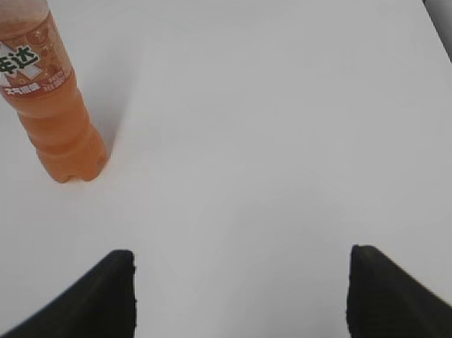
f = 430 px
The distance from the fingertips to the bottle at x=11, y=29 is 302 mm.
